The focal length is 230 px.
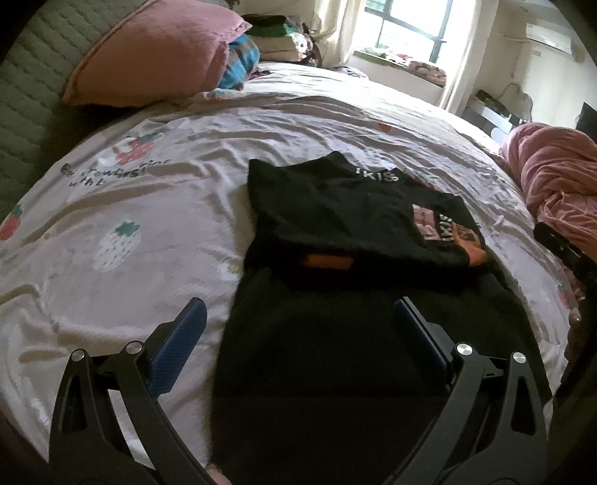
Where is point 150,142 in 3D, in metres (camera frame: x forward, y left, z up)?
(0.358, 0.291, 0.189)

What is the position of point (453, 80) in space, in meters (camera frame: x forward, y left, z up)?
(1.807, -1.880, 1.906)

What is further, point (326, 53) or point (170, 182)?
point (326, 53)

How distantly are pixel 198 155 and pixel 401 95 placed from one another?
143.6 cm

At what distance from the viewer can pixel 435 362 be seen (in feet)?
0.21

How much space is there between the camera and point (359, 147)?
1.527 feet

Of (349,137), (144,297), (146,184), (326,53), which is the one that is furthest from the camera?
(326,53)

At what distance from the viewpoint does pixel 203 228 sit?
24.7cm

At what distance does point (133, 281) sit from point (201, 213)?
11.7 cm

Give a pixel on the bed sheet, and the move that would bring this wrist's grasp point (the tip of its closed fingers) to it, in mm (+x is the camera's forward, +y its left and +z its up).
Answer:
(149,208), offset (119, 191, 72)

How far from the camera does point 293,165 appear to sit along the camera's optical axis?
0.35 meters

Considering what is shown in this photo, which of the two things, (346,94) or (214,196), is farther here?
(346,94)

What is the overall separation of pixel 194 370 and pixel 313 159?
0.33 m

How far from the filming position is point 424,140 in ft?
1.80

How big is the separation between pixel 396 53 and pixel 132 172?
322.8cm

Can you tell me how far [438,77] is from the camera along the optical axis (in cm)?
193.3

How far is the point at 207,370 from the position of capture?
14.6 cm

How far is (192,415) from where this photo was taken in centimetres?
11.7
